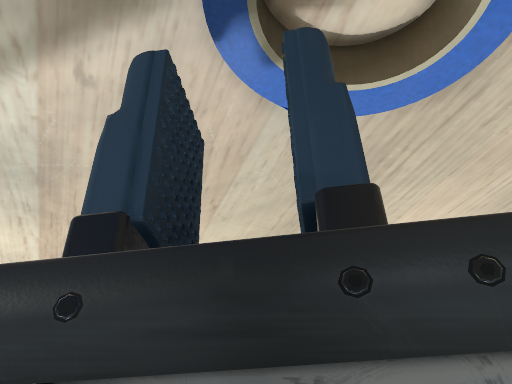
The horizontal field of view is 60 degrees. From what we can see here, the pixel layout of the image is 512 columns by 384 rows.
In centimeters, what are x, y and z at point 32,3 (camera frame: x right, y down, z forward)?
(-8.7, -7.3, 17.4)

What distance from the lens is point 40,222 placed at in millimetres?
303

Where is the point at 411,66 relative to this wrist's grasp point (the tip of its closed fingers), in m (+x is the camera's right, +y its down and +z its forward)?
(0.066, -0.021, 0.046)

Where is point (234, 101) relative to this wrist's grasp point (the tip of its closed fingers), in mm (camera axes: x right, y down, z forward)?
(-5, -16, 90)

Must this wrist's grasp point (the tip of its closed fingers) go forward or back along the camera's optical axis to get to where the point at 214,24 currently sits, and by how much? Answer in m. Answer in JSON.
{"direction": "forward", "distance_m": 0.027}

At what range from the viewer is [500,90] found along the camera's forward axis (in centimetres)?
21.6

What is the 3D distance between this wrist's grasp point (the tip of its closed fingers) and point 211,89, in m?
0.087

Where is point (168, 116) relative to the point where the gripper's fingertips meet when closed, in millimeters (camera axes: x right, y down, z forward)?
(-16, 10, -22)

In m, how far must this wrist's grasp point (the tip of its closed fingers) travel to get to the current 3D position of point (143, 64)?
0.029

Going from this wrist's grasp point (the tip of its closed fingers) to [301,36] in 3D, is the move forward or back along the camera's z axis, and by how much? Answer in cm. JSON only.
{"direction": "back", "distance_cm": 2.1}

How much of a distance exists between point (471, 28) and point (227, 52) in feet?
0.288

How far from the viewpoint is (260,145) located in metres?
0.245

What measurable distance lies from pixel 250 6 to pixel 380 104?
7.1 cm

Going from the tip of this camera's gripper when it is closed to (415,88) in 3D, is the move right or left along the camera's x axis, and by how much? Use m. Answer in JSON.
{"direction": "right", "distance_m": 0.070}

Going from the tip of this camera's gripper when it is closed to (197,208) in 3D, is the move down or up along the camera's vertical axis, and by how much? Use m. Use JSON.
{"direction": "down", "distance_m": 0.033}

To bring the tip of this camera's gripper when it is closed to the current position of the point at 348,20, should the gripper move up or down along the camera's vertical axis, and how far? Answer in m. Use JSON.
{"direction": "up", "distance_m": 0.042}

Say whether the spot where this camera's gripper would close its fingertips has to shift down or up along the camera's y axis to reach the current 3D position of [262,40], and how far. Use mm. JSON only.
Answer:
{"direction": "up", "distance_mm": 27}

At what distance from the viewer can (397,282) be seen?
6.2 centimetres

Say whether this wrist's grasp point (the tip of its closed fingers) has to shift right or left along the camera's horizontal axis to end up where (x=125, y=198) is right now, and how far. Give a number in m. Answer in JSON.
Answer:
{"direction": "left", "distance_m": 0.020}
